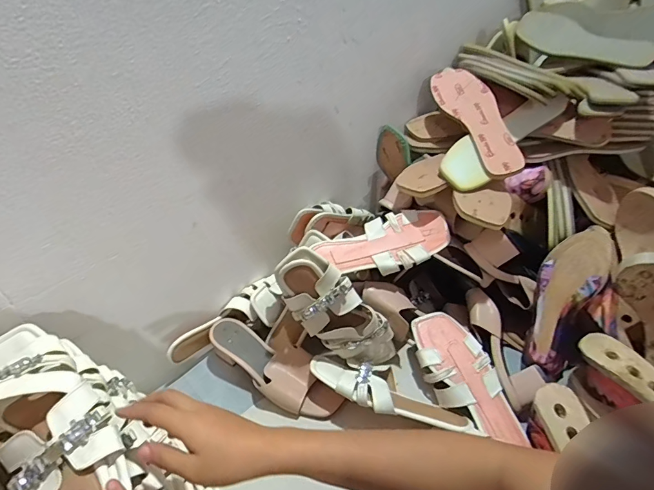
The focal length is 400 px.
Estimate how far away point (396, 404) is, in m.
0.565
